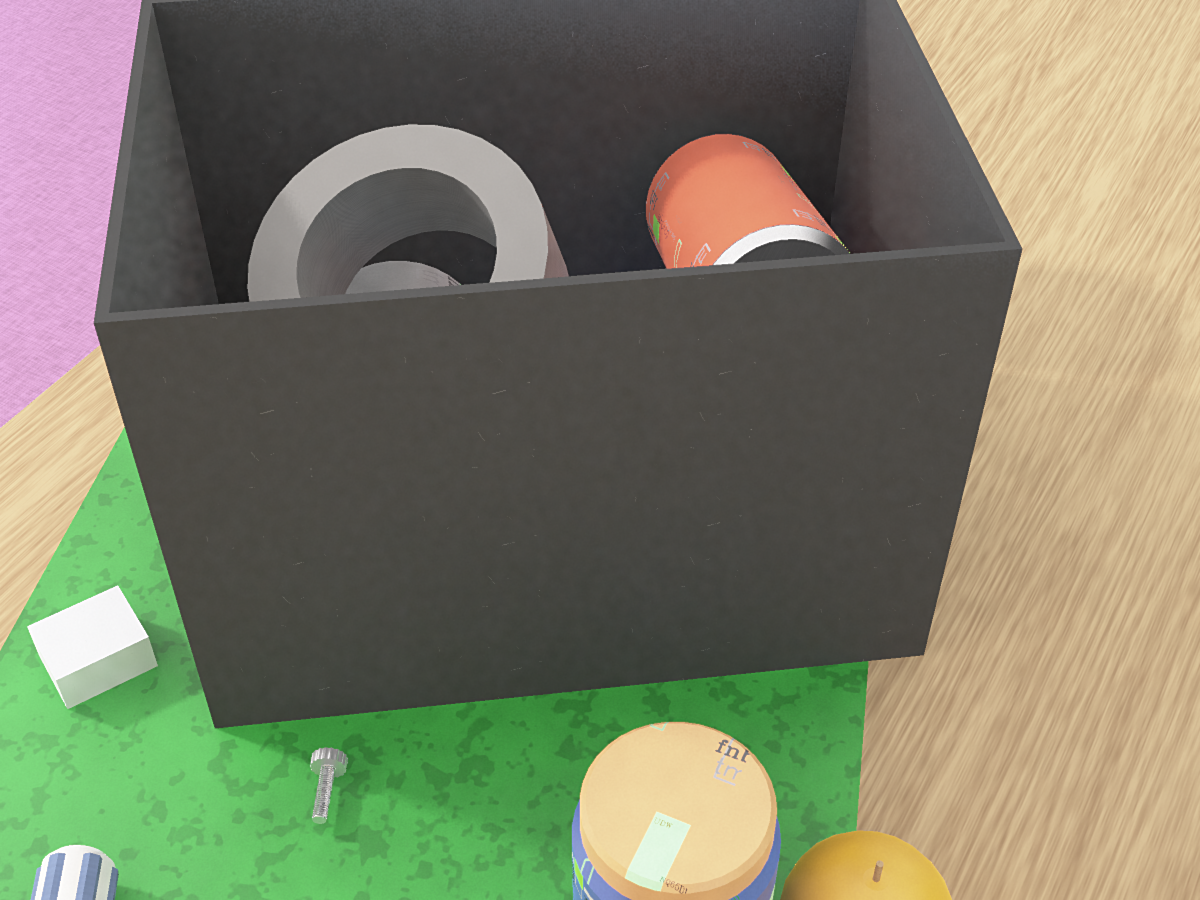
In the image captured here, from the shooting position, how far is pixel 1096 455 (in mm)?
762

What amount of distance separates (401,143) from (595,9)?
117mm

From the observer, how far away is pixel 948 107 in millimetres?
578

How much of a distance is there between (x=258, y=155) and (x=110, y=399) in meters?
0.174

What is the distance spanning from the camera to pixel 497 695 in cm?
65.8

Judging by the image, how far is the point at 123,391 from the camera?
20.25 inches

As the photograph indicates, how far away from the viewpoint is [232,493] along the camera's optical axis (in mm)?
554

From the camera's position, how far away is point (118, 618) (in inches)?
26.16

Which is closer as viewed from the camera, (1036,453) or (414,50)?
(414,50)

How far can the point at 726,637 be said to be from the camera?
25.59 inches

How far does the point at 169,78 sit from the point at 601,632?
290mm

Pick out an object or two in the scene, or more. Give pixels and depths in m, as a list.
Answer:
- bolt (326,771): 0.624 m
- jar (675,819): 0.500 m

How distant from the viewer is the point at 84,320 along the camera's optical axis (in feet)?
5.789

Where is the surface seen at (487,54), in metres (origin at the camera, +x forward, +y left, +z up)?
(0.665, 0.047, 0.167)

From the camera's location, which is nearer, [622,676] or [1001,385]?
[622,676]

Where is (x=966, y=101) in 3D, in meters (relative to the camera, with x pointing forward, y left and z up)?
(0.977, -0.227, 0.216)

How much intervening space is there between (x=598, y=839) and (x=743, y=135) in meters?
0.347

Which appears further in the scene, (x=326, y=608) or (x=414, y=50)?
(x=414, y=50)
